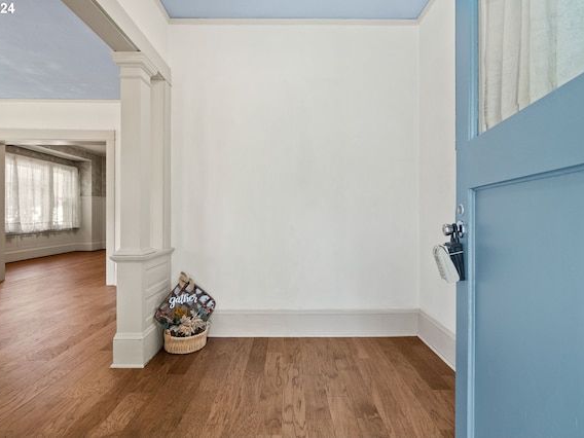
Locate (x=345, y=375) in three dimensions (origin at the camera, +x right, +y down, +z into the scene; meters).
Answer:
(0.30, 0.89, 1.81)

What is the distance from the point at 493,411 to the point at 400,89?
7.20 feet

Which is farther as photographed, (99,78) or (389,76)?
(99,78)

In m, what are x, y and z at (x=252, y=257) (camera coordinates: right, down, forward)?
(-0.30, 0.29, 2.45)

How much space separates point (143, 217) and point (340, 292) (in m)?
1.48

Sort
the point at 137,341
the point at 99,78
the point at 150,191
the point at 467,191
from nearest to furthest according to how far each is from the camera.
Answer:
the point at 467,191
the point at 137,341
the point at 150,191
the point at 99,78

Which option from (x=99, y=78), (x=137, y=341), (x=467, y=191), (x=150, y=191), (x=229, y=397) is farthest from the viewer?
(x=99, y=78)

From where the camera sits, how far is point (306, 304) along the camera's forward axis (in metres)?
2.44

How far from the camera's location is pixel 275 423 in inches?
55.6

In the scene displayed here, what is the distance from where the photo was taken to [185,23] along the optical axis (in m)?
2.44

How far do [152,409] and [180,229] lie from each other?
4.09 ft

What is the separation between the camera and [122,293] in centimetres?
198

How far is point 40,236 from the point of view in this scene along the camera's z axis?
7401 mm

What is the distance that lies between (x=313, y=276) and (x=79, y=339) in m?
1.78

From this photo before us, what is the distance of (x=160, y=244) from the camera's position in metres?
2.34

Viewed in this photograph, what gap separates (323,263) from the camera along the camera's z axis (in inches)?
96.3

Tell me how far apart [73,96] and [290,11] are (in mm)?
3319

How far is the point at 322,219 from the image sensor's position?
2.45 m

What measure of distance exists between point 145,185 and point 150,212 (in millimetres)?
285

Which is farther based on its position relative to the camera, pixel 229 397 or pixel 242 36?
pixel 242 36

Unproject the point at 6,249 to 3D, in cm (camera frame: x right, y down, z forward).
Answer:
(-566, 60, 649)

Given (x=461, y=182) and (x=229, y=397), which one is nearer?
(x=461, y=182)

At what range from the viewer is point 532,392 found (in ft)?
2.31
